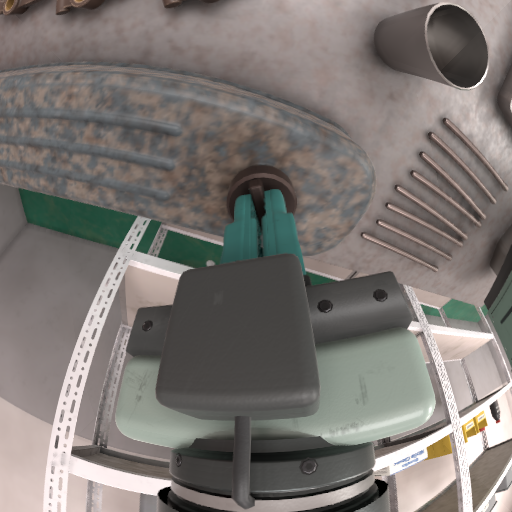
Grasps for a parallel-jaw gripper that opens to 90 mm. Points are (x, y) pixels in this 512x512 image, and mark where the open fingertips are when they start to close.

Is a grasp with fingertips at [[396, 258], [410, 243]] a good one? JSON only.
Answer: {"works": true}

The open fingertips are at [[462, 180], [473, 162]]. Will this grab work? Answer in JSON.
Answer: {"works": true}

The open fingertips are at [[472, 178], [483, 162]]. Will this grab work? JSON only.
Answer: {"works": false, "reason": "finger_hits_object"}

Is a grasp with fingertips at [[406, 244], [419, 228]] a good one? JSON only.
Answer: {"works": true}

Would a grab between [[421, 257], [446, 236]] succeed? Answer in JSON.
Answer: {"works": false, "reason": "blocked"}

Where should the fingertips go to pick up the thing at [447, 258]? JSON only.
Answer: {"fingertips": [[413, 247], [426, 233]]}

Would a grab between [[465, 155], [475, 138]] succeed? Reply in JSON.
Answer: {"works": true}

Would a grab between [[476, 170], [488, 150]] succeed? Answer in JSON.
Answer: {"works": true}

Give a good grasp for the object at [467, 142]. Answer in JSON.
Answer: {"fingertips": [[475, 167], [486, 149]]}

